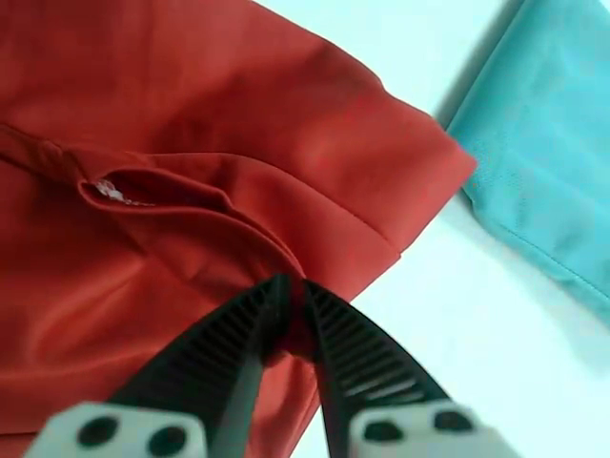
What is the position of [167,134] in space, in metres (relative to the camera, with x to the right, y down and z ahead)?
(-0.058, -0.037, 0.169)

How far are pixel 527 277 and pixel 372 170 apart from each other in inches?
4.04

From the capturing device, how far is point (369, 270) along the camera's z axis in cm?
16.8

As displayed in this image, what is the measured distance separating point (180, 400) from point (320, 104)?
4.87 inches

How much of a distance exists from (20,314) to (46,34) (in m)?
0.10

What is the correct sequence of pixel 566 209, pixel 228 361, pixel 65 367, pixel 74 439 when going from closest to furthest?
1. pixel 74 439
2. pixel 228 361
3. pixel 65 367
4. pixel 566 209

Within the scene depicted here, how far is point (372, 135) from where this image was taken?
173 millimetres

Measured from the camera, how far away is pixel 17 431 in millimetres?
151

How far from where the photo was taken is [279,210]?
0.531 feet

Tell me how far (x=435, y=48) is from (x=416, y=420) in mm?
177

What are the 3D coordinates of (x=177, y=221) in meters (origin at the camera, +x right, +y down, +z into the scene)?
(-0.050, -0.003, 0.158)

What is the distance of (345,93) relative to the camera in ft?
0.57

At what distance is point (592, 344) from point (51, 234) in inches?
10.00

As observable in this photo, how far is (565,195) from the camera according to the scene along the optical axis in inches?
7.65

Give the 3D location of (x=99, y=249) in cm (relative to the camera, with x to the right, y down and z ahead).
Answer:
(-7.9, 0.7, 16.0)

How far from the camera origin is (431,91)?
201 mm

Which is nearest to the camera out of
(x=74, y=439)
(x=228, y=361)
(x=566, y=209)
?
(x=74, y=439)

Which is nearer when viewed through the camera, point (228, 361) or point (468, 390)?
point (228, 361)

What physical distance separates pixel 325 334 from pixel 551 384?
0.17m

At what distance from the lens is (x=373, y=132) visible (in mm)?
173

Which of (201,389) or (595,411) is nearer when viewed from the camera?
(201,389)

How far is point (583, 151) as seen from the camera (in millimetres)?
198

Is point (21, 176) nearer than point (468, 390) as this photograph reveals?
Yes
